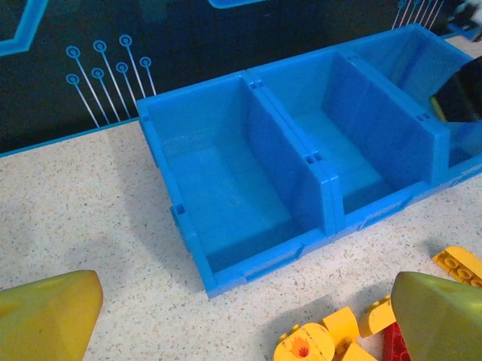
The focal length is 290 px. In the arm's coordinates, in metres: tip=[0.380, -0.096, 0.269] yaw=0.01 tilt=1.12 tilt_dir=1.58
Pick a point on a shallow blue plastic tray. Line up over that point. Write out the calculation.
Shallow blue plastic tray: at (285, 156)
Where the gripper would land: below the picture
Offset right in the picture ≈ 0.047 m
Offset up in the picture ≈ 0.205 m
Picture right, in the arm's axes = (cos(yaw), sin(yaw)) = (cos(0.01), sin(0.01)) = (1.000, 0.010)
Picture up, in the arm's axes = (-sin(yaw), cos(yaw)) = (-0.010, 1.000)
Move = offset right * picture right + offset up * picture up = 0.047 * (1.000, 0.010) + 0.205 * (-0.010, 1.000) = (0.045, 0.205) m
Target = tip + move = (0.380, -0.096) + (0.045, 0.205) = (0.425, 0.109) m
Length of the move = sqrt(0.045^2 + 0.205^2) = 0.210 m
Lined up before the move (within 0.02 m)? 0.210 >= 0.02, so no
